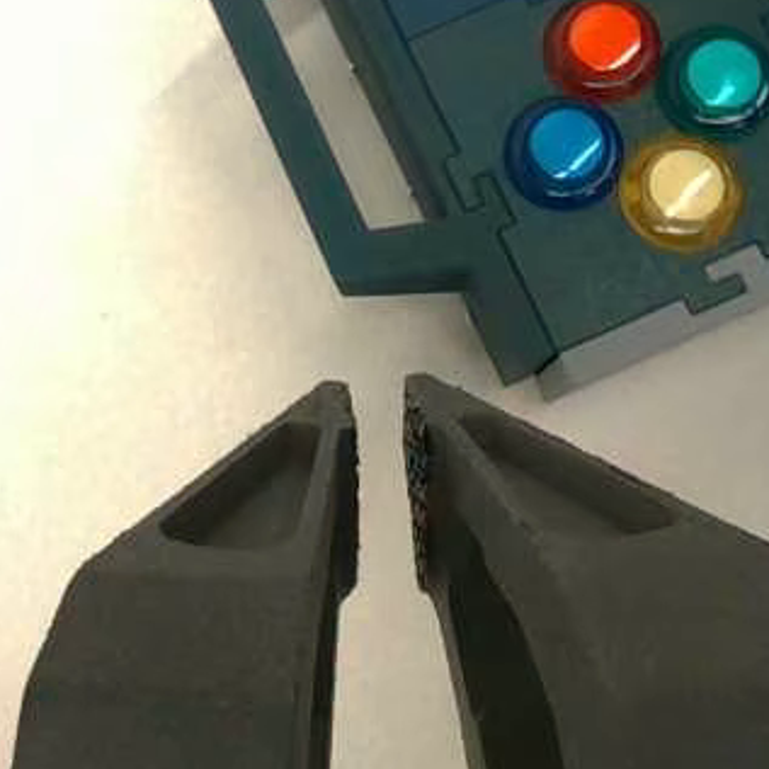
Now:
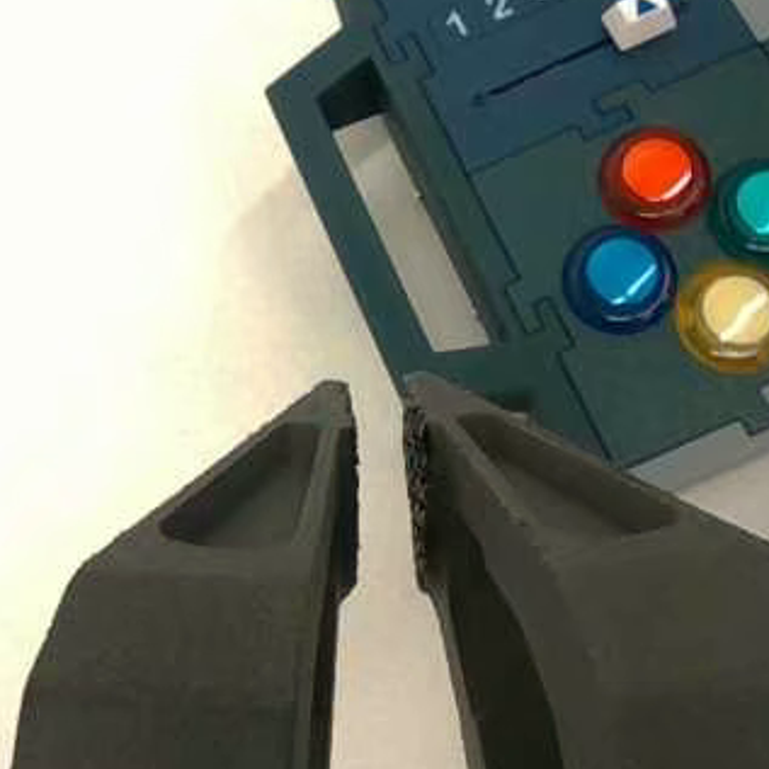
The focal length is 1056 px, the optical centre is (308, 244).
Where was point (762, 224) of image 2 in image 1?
[713, 96]
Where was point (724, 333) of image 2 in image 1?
[669, 209]
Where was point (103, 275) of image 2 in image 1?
[15, 151]
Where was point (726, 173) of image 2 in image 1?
[677, 42]
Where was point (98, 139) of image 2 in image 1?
[7, 4]
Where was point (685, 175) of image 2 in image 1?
[634, 44]
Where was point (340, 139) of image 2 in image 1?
[270, 5]
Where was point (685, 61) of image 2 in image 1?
out of view
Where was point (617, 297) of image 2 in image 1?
[560, 171]
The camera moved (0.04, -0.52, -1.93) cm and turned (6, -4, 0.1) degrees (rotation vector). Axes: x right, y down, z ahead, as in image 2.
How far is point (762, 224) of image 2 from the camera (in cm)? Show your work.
Same point in image 1: (713, 96)
Lens distortion: small
Corrected for the turn = (713, 96) rotated by (-6, 4, -0.1) degrees = (796, 204)
Parallax in x = 796 - 762 = 34 px
Pixels from centre = 796 - 308 = 488 px
Depth = (focal length * move right - pixels from centre * move ahead) / parallax = (1056 * 0.04 - 488 * (-1.93)) / 34 = (42.24 - (-941.84)) / 34 = 984.08 / 34 = 28.9 cm
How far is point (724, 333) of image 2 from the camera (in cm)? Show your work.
Same point in image 1: (669, 209)
Lens distortion: small
Corrected for the turn = (669, 209) rotated by (-6, 4, -0.1) degrees = (754, 320)
Parallax in x = 754 - 724 = 30 px
Pixels from centre = 754 - 308 = 446 px
Depth = (focal length * move right - pixels from centre * move ahead) / parallax = (1056 * 0.04 - 446 * (-1.93)) / 30 = (42.24 - (-860.78)) / 30 = 903.02 / 30 = 30.1 cm
